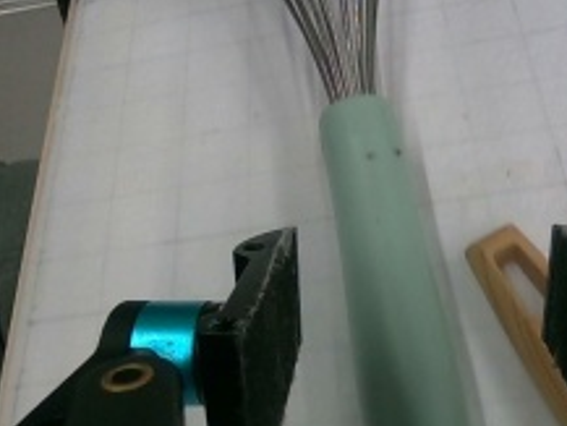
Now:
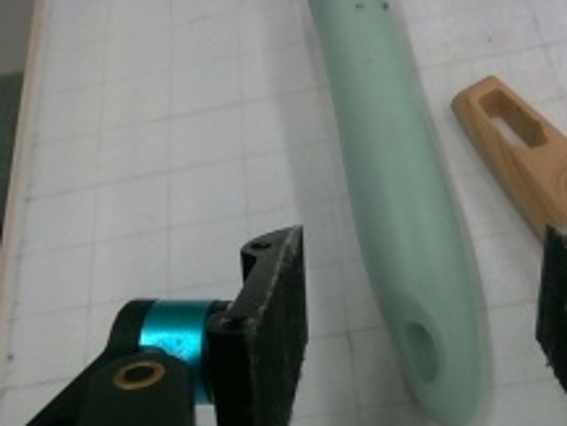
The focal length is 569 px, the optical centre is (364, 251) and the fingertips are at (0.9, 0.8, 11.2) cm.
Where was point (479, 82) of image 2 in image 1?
[495, 232]
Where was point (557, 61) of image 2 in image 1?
out of view
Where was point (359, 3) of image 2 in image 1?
[371, 152]
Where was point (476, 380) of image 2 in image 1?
out of view
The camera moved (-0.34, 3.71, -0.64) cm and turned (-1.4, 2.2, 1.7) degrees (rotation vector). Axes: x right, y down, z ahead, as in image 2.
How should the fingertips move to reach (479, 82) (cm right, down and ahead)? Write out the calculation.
Same point in image 1: (495, 232)
Lens distortion: small
Without the rotation = (495, 232) rotated by (1.4, -2.2, -1.7) degrees = (472, 215)
Disparity in y = 215 - 82 = 133 px
Pixels from centre = 215 - 251 = -36 px
Depth = (focal length * move down - pixels from centre * move ahead) / disparity = (569 * 3.71 - (-36) * (-0.64)) / 133 = (2110.99 - 23.04) / 133 = 2087.95 / 133 = 15.7 cm
Right of the camera = (x - centre x) * depth / focal length = (479 - 364) * 15.7 / 569 = 3.2 cm
Down from the camera = (y - centre y) * depth / focal length = (82 - 251) * 15.7 / 569 = -4.7 cm
Offset = (right, down, depth) - fingertips = (3.2, -4.7, 15.7) - (0.9, 0.8, 11.2) = (2.3, -5.5, 4.5) cm
Would closing now pinch that exact spot? no
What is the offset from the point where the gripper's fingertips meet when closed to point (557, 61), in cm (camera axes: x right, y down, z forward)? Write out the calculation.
Same point in image 1: out of view, so can't triangulate
Depth by eye: about 16.9 cm
Right of the camera = (x - centre x) * depth / focal length = (557 - 364) * 16.9 / 569 = 5.7 cm
Down from the camera = (y - centre y) * depth / focal length = (61 - 251) * 16.9 / 569 = -5.6 cm
Offset = (right, down, depth) - fingertips = (5.7, -5.6, 16.9) - (0.9, 0.8, 11.2) = (4.8, -6.4, 5.7) cm
Would closing now pinch that exact spot? no
